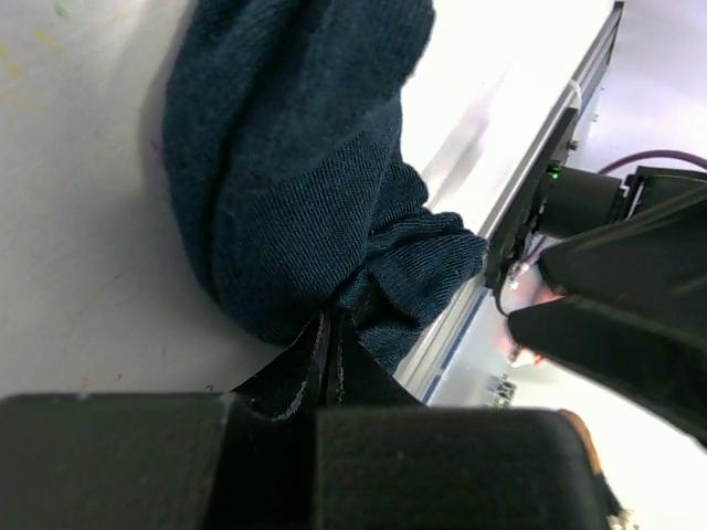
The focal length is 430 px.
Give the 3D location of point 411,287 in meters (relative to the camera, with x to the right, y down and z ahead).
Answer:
(0.021, 0.007, 0.150)

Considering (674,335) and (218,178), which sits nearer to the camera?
(218,178)

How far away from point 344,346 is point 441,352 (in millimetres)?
224

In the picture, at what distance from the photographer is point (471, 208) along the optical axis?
267 millimetres

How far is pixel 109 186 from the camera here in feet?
0.249

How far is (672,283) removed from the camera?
0.121 metres

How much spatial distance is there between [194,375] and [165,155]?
57 millimetres

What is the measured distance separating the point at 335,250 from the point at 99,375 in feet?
0.218

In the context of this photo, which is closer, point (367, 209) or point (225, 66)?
point (225, 66)

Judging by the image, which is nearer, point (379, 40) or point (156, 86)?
point (156, 86)

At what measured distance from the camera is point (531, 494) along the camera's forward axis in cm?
2.9

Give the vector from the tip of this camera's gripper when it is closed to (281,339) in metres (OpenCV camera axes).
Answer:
(-0.015, 0.004, -0.020)

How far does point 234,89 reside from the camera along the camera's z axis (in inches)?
3.39

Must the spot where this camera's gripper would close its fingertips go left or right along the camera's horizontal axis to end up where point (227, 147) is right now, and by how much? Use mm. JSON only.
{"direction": "left", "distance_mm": 20}

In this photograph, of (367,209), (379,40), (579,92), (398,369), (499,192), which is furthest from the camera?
(579,92)

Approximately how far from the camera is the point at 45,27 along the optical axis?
0.061 m

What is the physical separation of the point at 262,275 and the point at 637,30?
1.961ft

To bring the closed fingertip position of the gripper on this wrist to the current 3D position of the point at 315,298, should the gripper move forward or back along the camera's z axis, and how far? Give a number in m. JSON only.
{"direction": "back", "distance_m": 0.021}

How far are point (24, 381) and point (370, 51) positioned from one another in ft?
0.323

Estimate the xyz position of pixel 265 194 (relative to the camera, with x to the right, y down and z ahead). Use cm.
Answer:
(-2.1, -1.8, 10.4)

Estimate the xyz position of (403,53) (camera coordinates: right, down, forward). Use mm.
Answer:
(13, -53, 107)

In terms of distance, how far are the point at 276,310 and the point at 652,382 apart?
0.466 ft

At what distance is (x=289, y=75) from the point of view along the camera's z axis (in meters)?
0.091

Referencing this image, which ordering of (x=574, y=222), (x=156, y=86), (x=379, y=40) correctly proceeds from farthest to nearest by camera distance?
(x=574, y=222) > (x=379, y=40) > (x=156, y=86)

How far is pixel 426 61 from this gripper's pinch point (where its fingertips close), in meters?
0.099

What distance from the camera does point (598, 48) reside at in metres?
0.456

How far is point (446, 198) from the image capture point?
224mm
